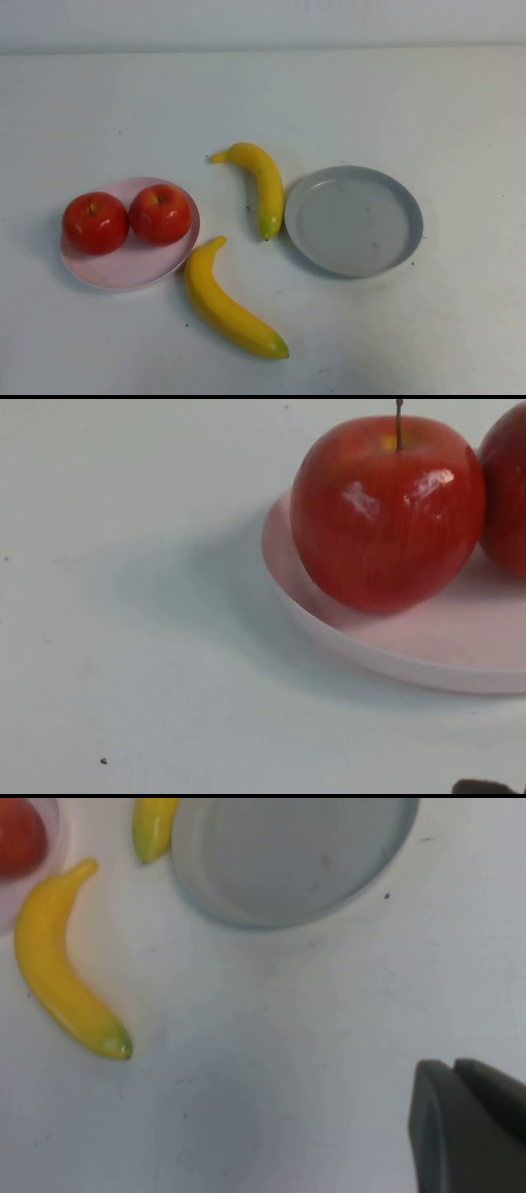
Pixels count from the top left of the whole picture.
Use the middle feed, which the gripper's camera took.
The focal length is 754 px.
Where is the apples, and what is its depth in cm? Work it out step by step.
Location: (387, 510)
Endpoints: (297, 555), (479, 464)
Size in pixels = √((479 - 297)² + (555 - 464)²) = 203 px
Actual size ≈ 8.1 cm
Depth = focal length × actual size / size in pixels = 754 × 8.1 / 203 = 30.1 cm
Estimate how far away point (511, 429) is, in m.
0.31
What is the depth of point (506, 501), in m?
0.32
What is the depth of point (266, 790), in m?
0.27
